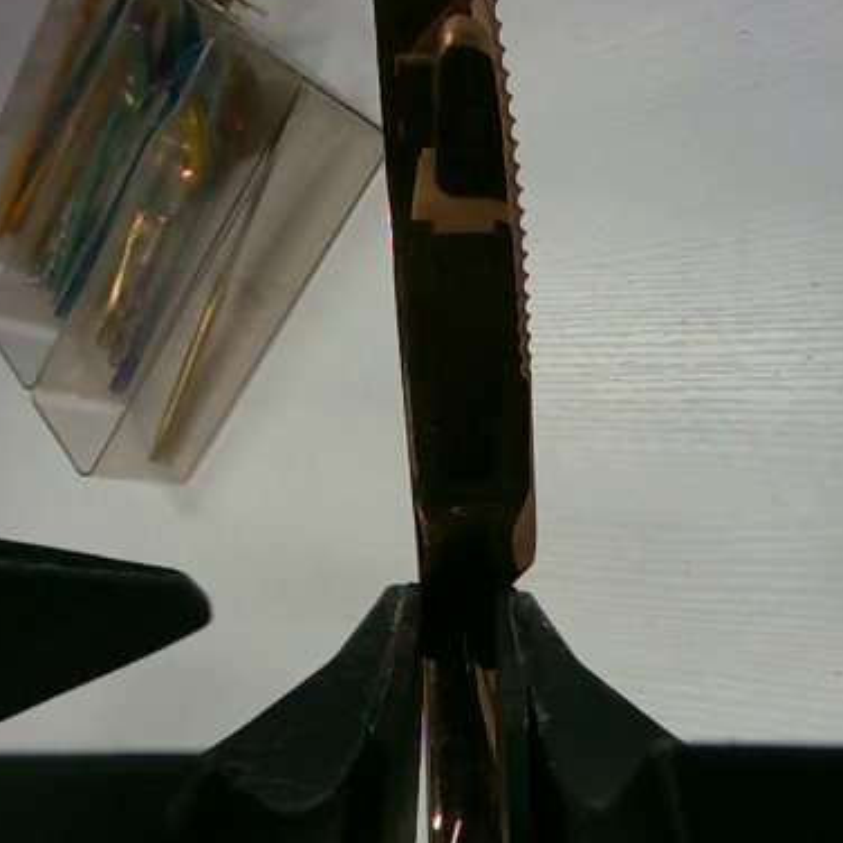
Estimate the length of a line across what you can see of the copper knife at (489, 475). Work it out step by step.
Real size ≈ 1.9 cm
Endpoints: (411, 480), (532, 473)
Size in pixels = √((532 - 411)² + (480 - 473)²) = 121 px
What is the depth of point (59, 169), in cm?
59.0
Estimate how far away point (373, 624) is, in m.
0.124
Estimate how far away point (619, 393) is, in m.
0.347
